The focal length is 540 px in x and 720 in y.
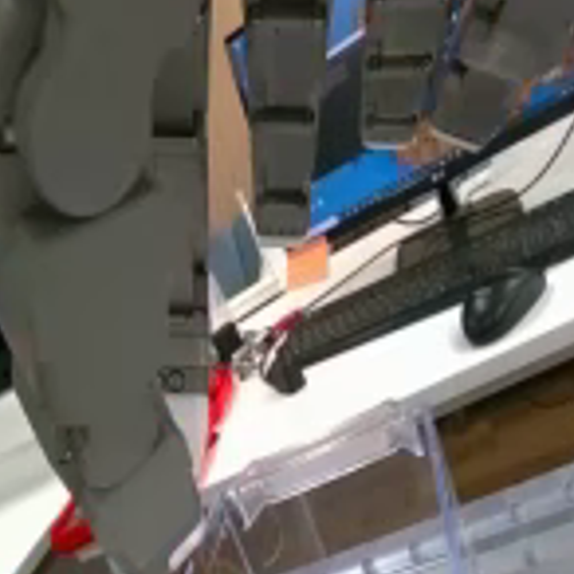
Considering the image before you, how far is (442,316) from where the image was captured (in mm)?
677

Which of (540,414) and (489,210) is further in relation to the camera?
(540,414)

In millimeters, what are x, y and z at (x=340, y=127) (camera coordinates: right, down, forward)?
(87, -200, 921)

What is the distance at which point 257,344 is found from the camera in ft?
3.165

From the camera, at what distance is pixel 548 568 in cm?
22.2

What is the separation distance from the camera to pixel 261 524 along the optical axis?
0.260 metres

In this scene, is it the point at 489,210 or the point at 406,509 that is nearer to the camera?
the point at 406,509

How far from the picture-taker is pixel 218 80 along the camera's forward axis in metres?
2.594

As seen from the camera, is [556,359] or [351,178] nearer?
[556,359]

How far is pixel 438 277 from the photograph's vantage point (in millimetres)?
746

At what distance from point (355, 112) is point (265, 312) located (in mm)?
414

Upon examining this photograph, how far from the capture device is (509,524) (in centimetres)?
25.2

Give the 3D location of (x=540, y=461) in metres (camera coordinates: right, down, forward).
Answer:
(0.760, 0.398, 1.640)

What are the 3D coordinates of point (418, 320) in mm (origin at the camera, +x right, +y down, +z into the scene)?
(168, 33, 703)

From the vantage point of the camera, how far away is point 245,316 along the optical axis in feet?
4.020

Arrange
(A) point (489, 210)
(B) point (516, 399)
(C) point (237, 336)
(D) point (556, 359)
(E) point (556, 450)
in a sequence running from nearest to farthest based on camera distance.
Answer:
(D) point (556, 359)
(A) point (489, 210)
(C) point (237, 336)
(E) point (556, 450)
(B) point (516, 399)

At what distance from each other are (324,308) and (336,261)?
0.291m

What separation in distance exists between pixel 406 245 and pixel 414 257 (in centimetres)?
7.6

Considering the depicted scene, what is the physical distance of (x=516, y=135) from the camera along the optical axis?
0.838 m

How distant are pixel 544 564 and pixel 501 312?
354 millimetres

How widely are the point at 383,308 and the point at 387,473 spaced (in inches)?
20.58

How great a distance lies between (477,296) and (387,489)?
36.3cm

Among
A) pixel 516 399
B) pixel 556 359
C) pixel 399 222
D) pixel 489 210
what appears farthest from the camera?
pixel 516 399
